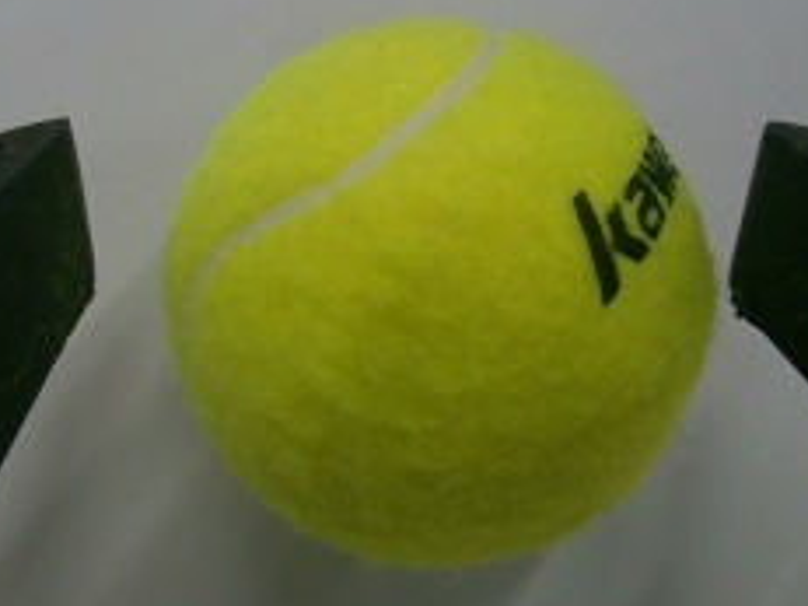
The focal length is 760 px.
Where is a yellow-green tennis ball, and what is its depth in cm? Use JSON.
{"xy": [442, 267], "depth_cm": 6.7}
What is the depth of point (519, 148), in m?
0.07
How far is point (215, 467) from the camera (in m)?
0.12
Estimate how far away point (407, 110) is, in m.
0.07
